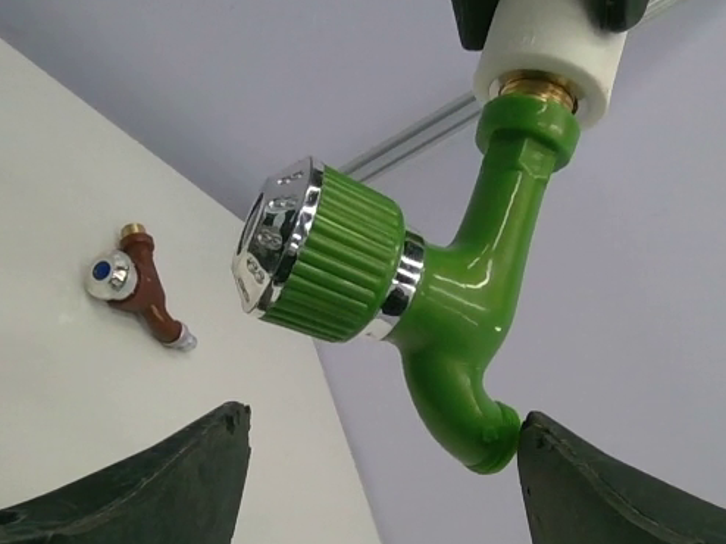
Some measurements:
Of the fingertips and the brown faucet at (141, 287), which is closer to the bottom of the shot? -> The fingertips are closer to the bottom edge than the brown faucet at (141, 287).
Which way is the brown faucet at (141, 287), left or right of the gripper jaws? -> Left, I think.
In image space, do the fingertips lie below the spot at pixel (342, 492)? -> No.
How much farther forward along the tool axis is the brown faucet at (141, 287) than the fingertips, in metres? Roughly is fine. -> That'd be 0.23 m.
